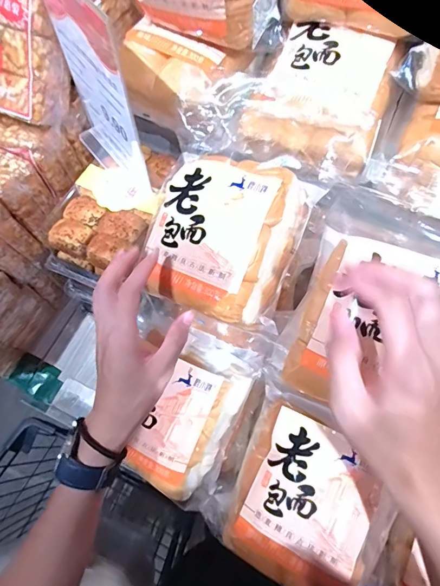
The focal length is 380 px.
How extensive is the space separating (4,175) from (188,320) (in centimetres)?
30.7

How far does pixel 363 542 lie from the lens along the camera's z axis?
1.172 ft

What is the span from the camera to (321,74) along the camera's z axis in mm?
401

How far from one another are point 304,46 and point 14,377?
64.5 cm

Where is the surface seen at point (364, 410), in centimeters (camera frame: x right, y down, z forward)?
(9.1, 7.4, 23.7)

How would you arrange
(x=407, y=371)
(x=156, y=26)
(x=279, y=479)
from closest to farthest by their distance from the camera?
(x=407, y=371), (x=279, y=479), (x=156, y=26)

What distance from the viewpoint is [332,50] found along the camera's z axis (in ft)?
1.316

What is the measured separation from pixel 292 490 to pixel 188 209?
0.300 meters

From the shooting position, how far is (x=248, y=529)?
0.375m

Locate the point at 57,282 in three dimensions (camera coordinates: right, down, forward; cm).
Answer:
(-27.4, -1.7, 63.4)

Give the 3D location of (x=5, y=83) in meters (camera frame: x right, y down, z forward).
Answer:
(-0.249, -0.243, 0.437)

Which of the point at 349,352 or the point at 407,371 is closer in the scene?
the point at 407,371

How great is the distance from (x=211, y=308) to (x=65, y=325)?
397 millimetres

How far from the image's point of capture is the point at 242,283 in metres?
0.372

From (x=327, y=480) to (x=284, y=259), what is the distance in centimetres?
22.9

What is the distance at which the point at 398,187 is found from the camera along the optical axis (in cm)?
41.7

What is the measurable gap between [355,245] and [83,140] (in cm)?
40.2

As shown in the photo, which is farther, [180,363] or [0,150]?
[0,150]

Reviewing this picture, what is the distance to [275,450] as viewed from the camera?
1.307 ft

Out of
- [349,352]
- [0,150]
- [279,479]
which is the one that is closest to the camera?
[349,352]

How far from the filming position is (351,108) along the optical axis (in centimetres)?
39.7

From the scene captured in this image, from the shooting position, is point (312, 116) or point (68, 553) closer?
point (68, 553)

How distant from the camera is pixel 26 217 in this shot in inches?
19.90
